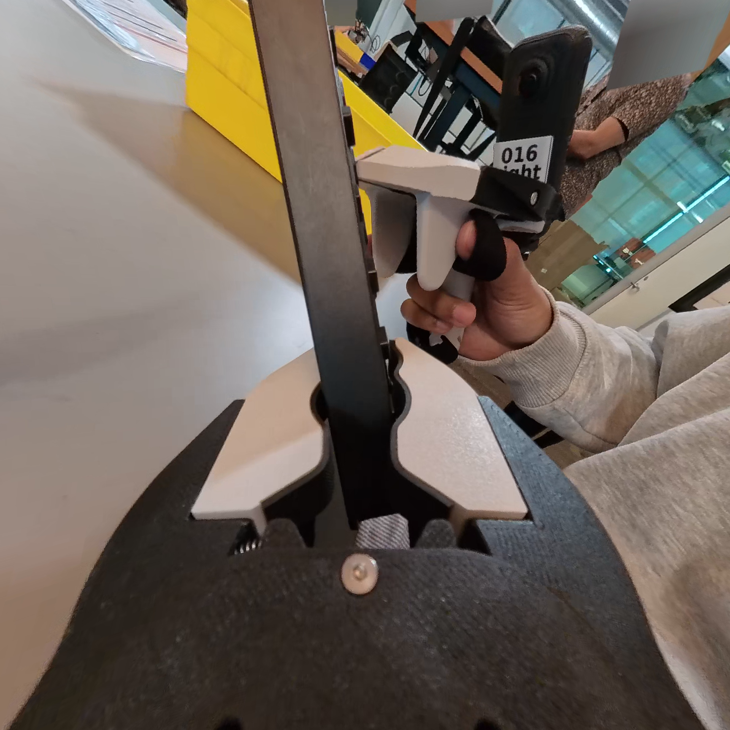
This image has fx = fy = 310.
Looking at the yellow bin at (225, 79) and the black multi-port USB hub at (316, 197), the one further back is the yellow bin.
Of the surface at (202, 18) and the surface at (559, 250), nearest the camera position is the surface at (202, 18).
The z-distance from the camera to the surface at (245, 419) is 86 mm.
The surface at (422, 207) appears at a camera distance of 140 mm.
